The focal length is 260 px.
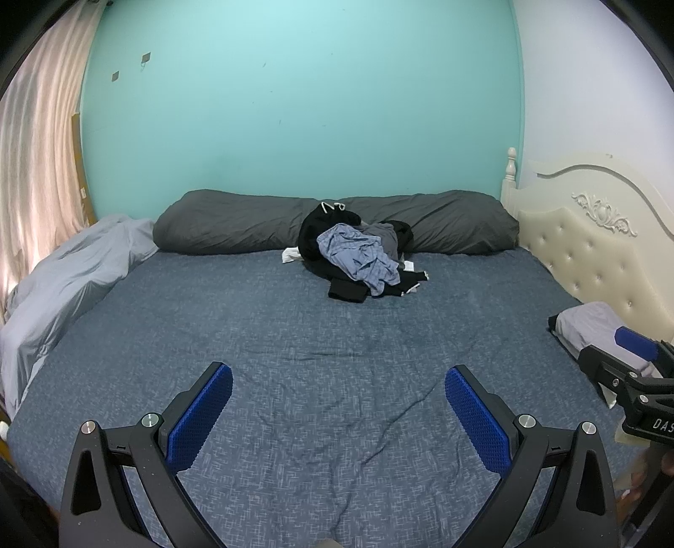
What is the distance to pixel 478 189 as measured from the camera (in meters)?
1.28

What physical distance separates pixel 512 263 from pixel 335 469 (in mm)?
1157

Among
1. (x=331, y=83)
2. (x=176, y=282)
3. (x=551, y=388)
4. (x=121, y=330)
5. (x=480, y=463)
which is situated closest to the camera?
(x=480, y=463)

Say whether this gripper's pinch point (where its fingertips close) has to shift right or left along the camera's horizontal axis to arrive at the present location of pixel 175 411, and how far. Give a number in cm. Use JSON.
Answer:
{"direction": "left", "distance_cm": 5.6}

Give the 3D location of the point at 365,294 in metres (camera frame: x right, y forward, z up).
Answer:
(0.083, 0.827, -0.024)

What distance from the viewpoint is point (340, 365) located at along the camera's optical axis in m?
0.59

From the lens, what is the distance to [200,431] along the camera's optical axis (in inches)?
2.99

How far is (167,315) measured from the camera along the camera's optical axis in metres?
0.69

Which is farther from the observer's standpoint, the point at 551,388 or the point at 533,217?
the point at 533,217

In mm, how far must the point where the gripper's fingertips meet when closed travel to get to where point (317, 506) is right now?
365

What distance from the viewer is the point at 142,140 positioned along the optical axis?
1.02 m

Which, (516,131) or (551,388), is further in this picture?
(516,131)

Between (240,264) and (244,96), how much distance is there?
887 millimetres

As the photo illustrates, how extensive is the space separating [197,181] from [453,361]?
1.45 m

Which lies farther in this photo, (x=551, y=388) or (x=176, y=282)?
(x=176, y=282)

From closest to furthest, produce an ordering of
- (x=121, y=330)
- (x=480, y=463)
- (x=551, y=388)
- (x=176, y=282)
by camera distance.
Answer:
(x=480, y=463) → (x=551, y=388) → (x=121, y=330) → (x=176, y=282)

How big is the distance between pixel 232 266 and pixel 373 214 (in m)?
0.65

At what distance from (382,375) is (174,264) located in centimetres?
97.2

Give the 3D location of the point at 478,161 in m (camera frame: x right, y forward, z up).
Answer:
(0.796, 1.198, 0.717)

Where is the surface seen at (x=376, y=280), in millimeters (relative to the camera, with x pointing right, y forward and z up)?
(125, 852, 22)

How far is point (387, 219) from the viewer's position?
110.2cm

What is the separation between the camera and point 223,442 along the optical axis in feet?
1.29

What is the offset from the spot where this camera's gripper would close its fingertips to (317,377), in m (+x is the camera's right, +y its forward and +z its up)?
(-0.047, 0.423, -0.164)

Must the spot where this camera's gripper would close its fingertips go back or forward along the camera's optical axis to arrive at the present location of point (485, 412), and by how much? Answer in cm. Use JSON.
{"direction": "back", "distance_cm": 5.8}

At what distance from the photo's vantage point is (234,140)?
1.11 meters

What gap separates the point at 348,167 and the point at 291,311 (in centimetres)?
84.5

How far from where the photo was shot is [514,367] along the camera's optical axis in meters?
0.56
